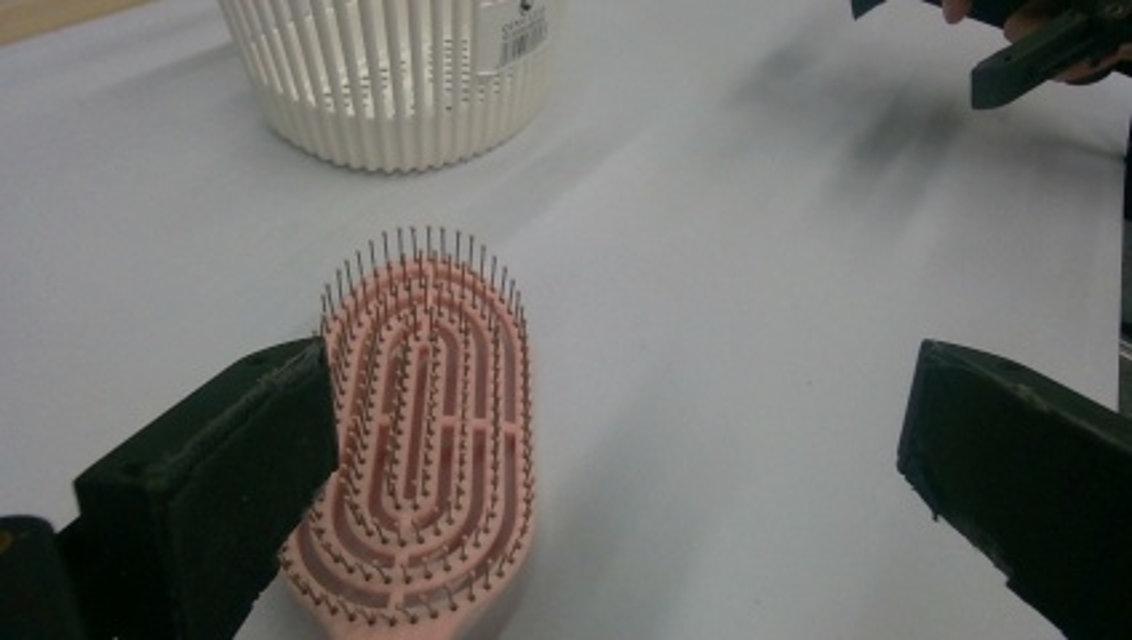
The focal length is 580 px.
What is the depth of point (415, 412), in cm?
18.5
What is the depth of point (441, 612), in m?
0.140
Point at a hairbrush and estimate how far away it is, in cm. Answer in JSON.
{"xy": [407, 548], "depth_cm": 15.3}
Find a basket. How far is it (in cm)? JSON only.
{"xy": [399, 84], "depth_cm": 22.1}
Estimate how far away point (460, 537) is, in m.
0.161
